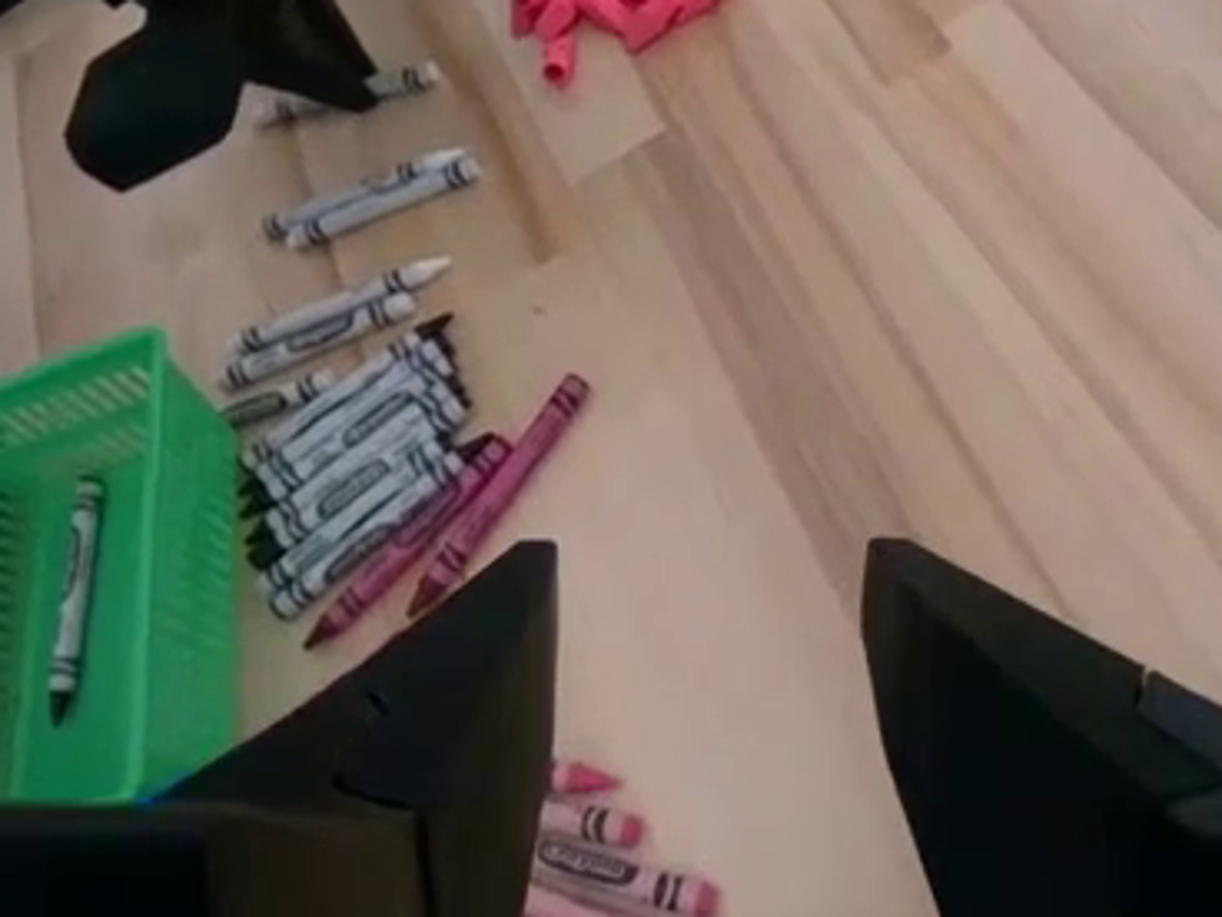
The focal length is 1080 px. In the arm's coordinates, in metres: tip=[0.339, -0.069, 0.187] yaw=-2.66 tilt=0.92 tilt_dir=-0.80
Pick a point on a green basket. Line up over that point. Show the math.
Green basket: at (101, 416)
Going straight down, the gripper lands at: (928, 820)
Offset right in the image ≈ -0.262 m
Offset up in the image ≈ 0.139 m
Image right, in the arm's axes = (cos(yaw), sin(yaw)) = (cos(-2.66), sin(-2.66)) = (-0.886, -0.463)
Image up, in the arm's axes = (-sin(yaw), cos(yaw)) = (0.463, -0.886)
Move = offset right × image right + offset up × image up = -0.262 × (-0.886, -0.463) + 0.139 × (0.463, -0.886) = (0.296, -0.002) m
New position = tip + move = (0.339, -0.069) + (0.296, -0.002) = (0.635, -0.071) m
Distance to move = √(0.296² + (-0.002)²) = 0.296 m
Lined up to begin with (within 0.02 m)? 0.296 ≥ 0.02, so no
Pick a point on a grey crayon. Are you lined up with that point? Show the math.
Grey crayon: at (446, 181)
Going straight down, the gripper lands at: (928, 820)
Offset right in the image ≈ -0.145 m
Offset up in the image ≈ 0.230 m
Image right, in the arm's axes = (cos(yaw), sin(yaw)) = (cos(-2.66), sin(-2.66)) = (-0.886, -0.463)
Image up, in the arm's axes = (-sin(yaw), cos(yaw)) = (0.463, -0.886)
Move = offset right × image right + offset up × image up = -0.145 × (-0.886, -0.463) + 0.230 × (0.463, -0.886) = (0.235, -0.137) m
New position = tip + move = (0.339, -0.069) + (0.235, -0.137) = (0.574, -0.206) m
Distance to move = √(0.235² + (-0.137)²) = 0.272 m
Lined up (within 0.02 m)? 0.272 ≥ 0.02, so no
